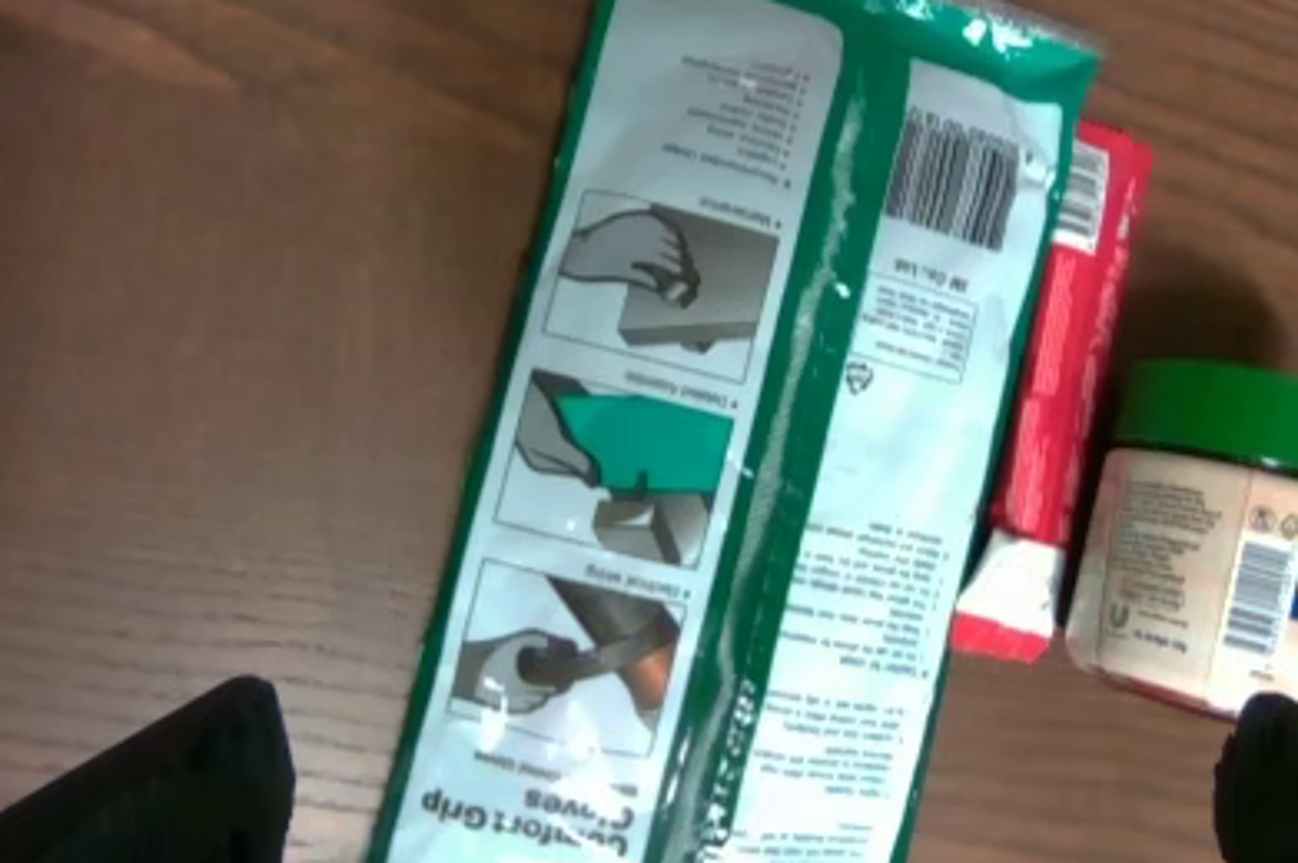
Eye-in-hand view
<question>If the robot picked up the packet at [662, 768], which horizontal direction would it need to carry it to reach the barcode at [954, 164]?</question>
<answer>right</answer>
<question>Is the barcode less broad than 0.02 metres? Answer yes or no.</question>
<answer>no</answer>
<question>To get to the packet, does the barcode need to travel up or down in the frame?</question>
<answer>down</answer>
